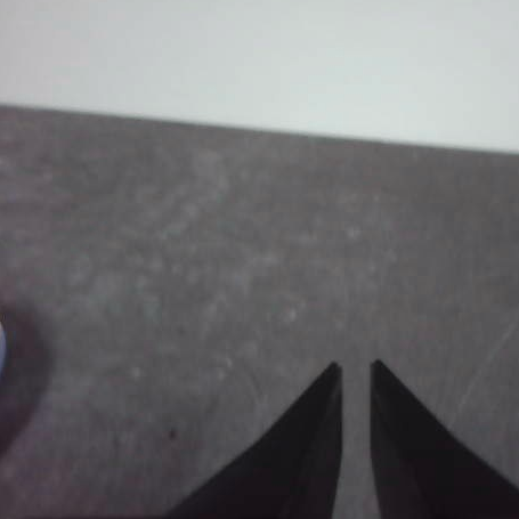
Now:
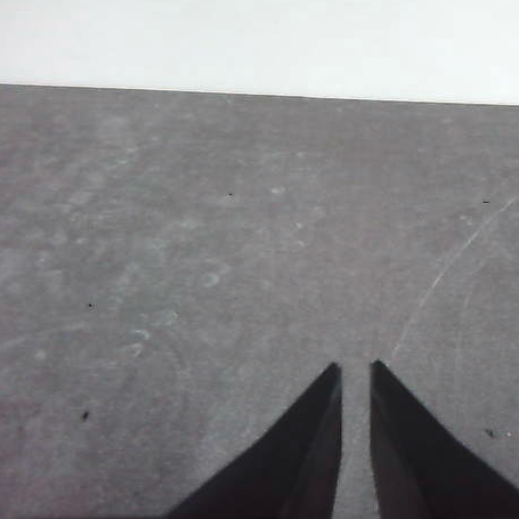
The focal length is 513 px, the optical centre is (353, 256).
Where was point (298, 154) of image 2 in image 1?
[374, 198]
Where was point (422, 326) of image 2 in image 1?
[489, 381]
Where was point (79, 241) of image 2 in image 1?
[174, 269]
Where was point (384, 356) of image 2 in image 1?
[450, 407]
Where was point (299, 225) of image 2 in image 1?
[372, 268]
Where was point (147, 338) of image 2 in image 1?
[230, 366]
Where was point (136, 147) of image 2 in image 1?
[227, 182]
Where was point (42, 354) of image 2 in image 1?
[138, 372]
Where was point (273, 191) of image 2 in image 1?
[349, 233]
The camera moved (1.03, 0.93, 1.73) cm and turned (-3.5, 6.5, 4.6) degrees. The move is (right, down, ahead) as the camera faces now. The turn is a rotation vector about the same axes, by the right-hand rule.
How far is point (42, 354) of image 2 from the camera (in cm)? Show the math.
Match in image 1: (138, 372)
Lens distortion: small
Corrected for the turn = (138, 372) rotated by (3.5, -6.5, -4.6) degrees = (79, 365)
Disparity in x = 79 - 42 = 37 px
Pixels from centre = 79 - 353 = -274 px
Depth = (focal length * move right - pixels from centre * move ahead) / disparity = (513 * 1.03 - (-274) * 1.73) / 37 = (528.39 - (-474.02)) / 37 = 1002.41 / 37 = 27.1 cm
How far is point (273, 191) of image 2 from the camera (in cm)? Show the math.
Match in image 1: (349, 233)
Lens distortion: small
Corrected for the turn = (349, 233) rotated by (3.5, -6.5, -4.6) degrees = (287, 204)
Disparity in x = 287 - 273 = 14 px
Pixels from centre = 287 - 353 = -66 px
Depth = (focal length * move right - pixels from centre * move ahead) / disparity = (513 * 1.03 - (-66) * 1.73) / 14 = (528.39 - (-114.18)) / 14 = 642.57 / 14 = 45.9 cm
